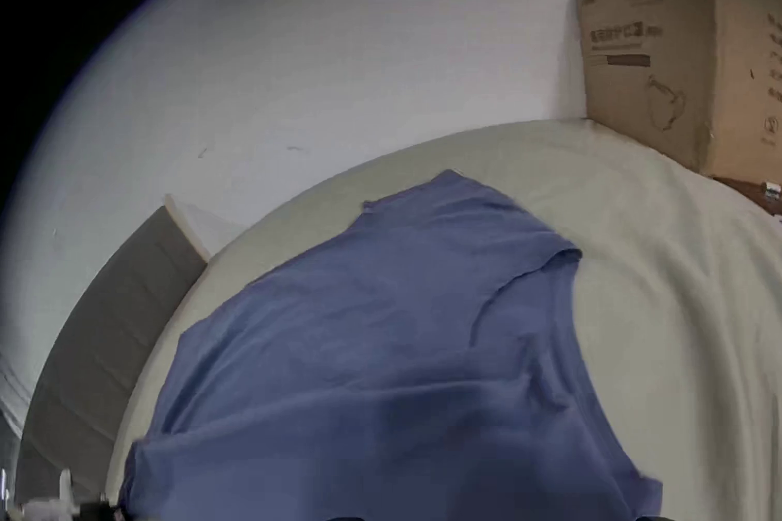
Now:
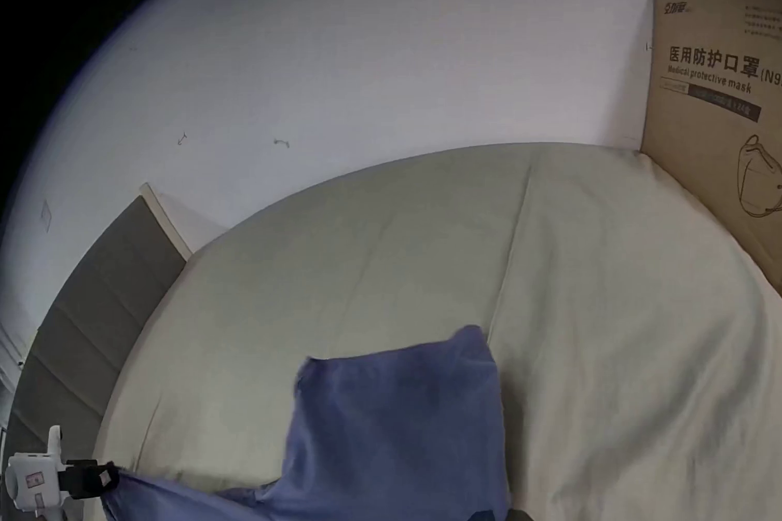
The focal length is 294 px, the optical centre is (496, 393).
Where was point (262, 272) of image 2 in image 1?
[299, 225]
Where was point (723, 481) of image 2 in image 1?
[638, 225]
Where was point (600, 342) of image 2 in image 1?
[543, 189]
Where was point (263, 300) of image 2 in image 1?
[306, 233]
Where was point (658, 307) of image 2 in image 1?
[583, 175]
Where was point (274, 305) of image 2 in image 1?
[317, 231]
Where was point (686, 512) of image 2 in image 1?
[612, 235]
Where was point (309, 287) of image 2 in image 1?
[345, 215]
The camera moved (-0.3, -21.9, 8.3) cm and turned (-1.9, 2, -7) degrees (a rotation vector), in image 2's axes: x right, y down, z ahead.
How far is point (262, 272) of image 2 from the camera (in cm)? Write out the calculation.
In image 1: (299, 225)
Lens distortion: too large to triangulate
Depth by eye ≈ 35.0 cm
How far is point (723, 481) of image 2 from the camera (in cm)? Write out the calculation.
In image 1: (638, 225)
Lens distortion: too large to triangulate
Depth by eye ≈ 15.9 cm
